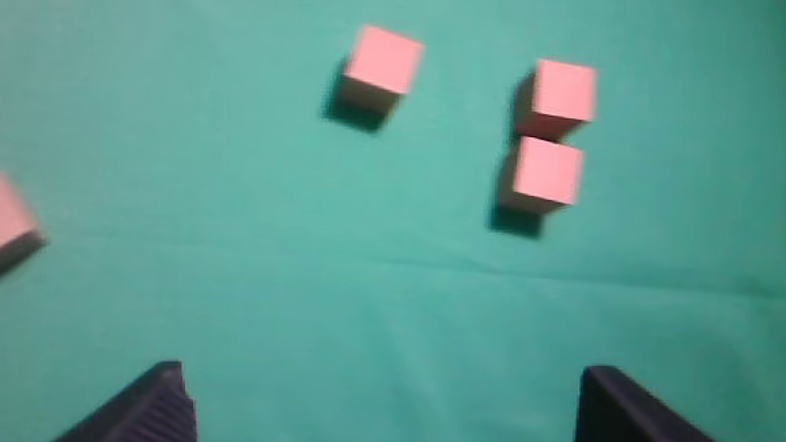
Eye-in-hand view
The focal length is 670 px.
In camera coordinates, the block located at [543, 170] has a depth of 0.329 metres.
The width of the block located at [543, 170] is 0.037 metres.
